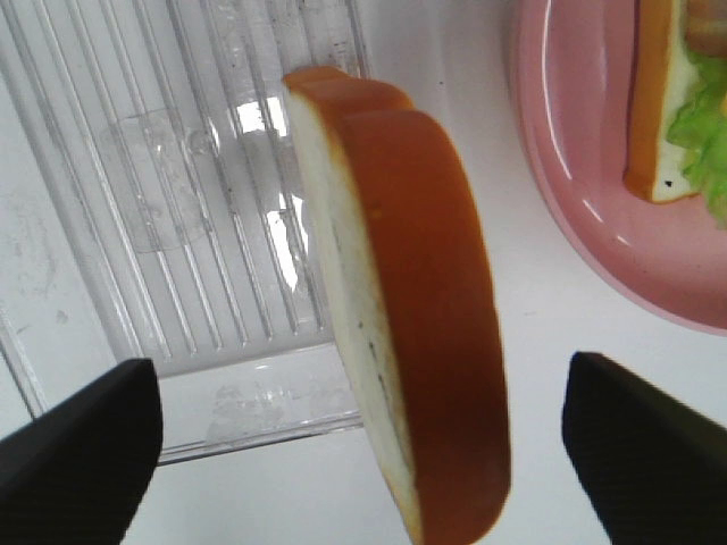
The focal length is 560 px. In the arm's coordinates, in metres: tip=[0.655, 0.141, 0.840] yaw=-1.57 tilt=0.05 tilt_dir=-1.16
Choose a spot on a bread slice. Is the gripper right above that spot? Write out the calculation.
Bread slice: at (404, 266)
Where the gripper would land: (361, 394)
Offset right in the image ≈ 0.005 m
Offset up in the image ≈ 0.039 m
Image right, in the arm's axes = (cos(yaw), sin(yaw)) = (cos(-1.57), sin(-1.57)) = (0.001, -1.000)
Image up, in the arm's axes = (-sin(yaw), cos(yaw)) = (1.000, 0.001)
Move = offset right × image right + offset up × image up = 0.005 × (0.001, -1.000) + 0.039 × (1.000, 0.001) = (0.039, -0.005) m
New position = tip + move = (0.655, 0.141) + (0.039, -0.005) = (0.694, 0.136) m
Distance to move = √(0.039² + (-0.005)²) = 0.039 m
Lined up (within 0.02 m)? 0.039 ≥ 0.02, so no
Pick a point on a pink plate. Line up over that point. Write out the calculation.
Pink plate: at (660, 252)
Where the gripper would land: (361, 394)
Offset right in the image ≈ 0.123 m
Offset up in the image ≈ -0.003 m
Image right, in the arm's axes = (cos(yaw), sin(yaw)) = (cos(-1.57), sin(-1.57)) = (0.001, -1.000)
Image up, in the arm's axes = (-sin(yaw), cos(yaw)) = (1.000, 0.001)
Move = offset right × image right + offset up × image up = 0.123 × (0.001, -1.000) + (-0.003) × (1.000, 0.001) = (-0.003, -0.123) m
New position = tip + move = (0.655, 0.141) + (-0.003, -0.123) = (0.652, 0.018) m
Distance to move = √((-0.003)² + (-0.123)²) = 0.123 m
Lined up before moving (within 0.02 m)? 0.123 ≥ 0.02, so no
